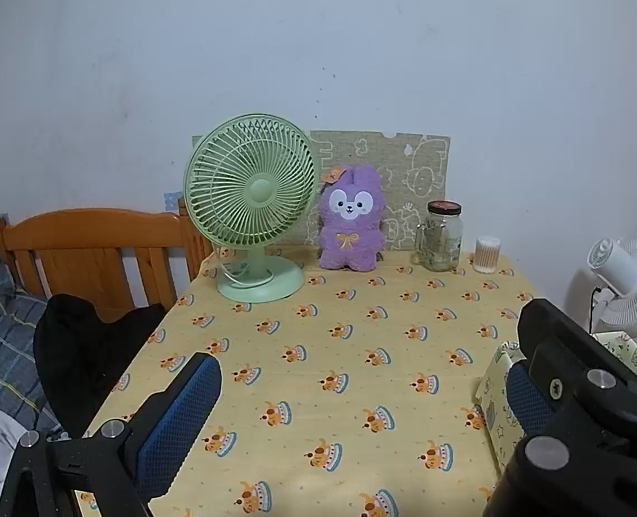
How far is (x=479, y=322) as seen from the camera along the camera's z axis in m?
0.52

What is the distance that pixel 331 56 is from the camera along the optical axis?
2.143ft

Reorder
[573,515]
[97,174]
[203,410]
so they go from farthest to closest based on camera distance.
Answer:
[97,174]
[203,410]
[573,515]

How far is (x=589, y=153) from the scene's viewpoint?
2.177 feet

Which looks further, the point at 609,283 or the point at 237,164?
the point at 609,283

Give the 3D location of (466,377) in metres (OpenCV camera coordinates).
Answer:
(0.192, 0.159, 0.409)

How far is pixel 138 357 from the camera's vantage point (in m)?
0.46

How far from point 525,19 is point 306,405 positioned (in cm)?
90.7

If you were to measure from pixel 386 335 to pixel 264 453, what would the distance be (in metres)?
0.27

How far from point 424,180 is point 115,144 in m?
0.78

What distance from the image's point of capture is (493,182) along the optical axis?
28.69 inches

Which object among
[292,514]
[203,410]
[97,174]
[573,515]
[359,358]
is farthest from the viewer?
[97,174]

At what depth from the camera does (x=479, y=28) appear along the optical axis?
589mm

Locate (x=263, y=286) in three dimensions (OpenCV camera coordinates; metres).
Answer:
(-0.102, 0.051, 0.631)

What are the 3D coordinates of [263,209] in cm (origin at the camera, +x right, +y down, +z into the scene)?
(-8.4, -7.3, 51.4)

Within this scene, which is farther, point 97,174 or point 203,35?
point 97,174

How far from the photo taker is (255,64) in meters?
0.67

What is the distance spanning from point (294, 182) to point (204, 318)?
0.27m

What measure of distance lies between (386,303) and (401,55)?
524mm

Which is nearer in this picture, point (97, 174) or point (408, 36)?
point (408, 36)

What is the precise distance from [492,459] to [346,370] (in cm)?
22.1

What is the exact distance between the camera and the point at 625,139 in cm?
62.7

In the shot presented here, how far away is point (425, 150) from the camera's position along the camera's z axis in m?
0.72
